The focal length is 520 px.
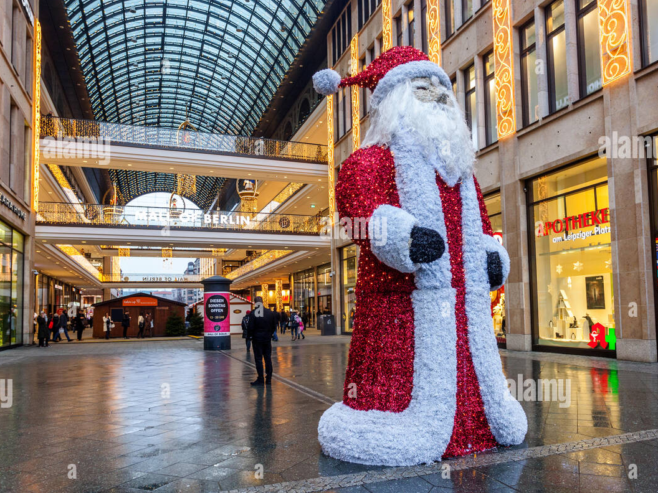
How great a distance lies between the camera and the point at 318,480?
11.4ft

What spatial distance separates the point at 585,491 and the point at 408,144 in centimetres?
273

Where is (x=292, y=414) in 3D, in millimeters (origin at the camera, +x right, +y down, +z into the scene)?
(-412, 1918, 5921)

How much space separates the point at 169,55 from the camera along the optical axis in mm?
36366

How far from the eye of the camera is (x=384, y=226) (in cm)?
373

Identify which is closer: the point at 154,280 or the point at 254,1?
the point at 254,1

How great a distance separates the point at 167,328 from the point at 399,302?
1083 inches

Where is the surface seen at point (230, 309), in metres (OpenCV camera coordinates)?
(-4.60, 2.96, 24.70)

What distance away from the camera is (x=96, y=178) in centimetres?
5243

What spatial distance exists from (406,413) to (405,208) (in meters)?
1.56

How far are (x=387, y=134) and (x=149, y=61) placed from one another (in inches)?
1467

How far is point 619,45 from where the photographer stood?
10276 mm

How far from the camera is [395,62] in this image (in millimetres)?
4602

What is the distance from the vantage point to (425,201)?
4.02 m

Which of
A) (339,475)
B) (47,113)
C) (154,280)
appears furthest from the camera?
(154,280)

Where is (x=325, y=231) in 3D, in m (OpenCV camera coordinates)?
(-0.15, -0.78, 26.84)

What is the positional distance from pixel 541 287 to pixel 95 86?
35.0 metres

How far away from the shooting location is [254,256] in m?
39.9

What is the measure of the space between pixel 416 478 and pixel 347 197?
2.10m

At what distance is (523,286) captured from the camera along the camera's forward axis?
12.9m

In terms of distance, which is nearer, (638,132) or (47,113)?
(638,132)

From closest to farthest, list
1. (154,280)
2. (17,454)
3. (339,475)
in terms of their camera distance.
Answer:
(339,475) < (17,454) < (154,280)

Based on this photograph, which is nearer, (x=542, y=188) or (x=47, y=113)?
(x=542, y=188)
